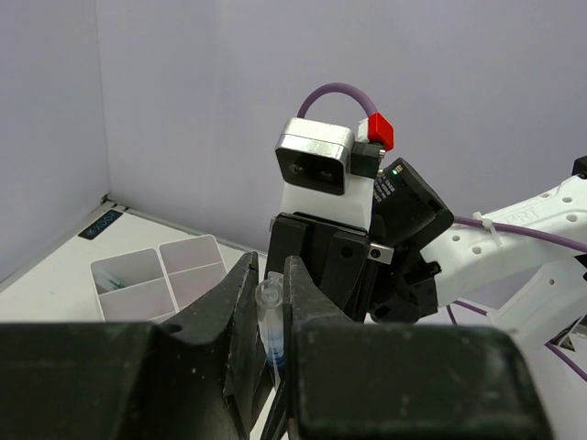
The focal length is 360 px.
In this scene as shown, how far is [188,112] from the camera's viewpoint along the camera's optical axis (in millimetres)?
716

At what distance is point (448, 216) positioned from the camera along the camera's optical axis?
0.278 meters

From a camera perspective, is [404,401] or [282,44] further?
[282,44]

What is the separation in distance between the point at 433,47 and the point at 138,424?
2.113 feet

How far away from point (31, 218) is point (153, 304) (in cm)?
32.2

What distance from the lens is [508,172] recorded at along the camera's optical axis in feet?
2.064

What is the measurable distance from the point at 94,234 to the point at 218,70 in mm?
420

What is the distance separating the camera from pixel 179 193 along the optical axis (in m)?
0.826

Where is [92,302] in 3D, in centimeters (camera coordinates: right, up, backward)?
(-33.3, -13.6, -61.2)

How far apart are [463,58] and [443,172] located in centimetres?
19.5

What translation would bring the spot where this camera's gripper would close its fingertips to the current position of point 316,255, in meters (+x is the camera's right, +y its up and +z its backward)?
(0.024, -0.003, -0.069)

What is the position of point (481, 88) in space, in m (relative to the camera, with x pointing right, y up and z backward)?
(0.309, 0.215, -0.567)

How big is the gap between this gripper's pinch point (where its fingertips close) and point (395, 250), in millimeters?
175

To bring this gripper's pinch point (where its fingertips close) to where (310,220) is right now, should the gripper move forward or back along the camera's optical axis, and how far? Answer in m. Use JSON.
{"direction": "forward", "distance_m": 0.069}

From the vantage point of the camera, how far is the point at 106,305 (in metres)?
0.508

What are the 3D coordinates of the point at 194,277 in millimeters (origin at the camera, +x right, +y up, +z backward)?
(-146, -86, -575)

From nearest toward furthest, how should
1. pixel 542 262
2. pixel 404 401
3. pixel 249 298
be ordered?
pixel 404 401, pixel 249 298, pixel 542 262

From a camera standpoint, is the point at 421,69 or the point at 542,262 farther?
the point at 421,69

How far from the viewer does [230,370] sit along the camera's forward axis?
6.0cm

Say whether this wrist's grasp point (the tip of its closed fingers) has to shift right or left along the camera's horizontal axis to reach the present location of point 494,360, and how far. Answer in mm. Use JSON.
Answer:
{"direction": "right", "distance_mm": 24}

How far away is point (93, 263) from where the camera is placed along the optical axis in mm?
510

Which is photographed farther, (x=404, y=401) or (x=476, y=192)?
(x=476, y=192)

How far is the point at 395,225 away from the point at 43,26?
64.1 centimetres

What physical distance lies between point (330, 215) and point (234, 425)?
0.157 m

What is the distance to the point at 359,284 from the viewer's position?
214mm

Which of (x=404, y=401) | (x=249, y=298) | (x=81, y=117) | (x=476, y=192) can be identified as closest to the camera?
(x=404, y=401)

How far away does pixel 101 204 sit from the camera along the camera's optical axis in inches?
33.51
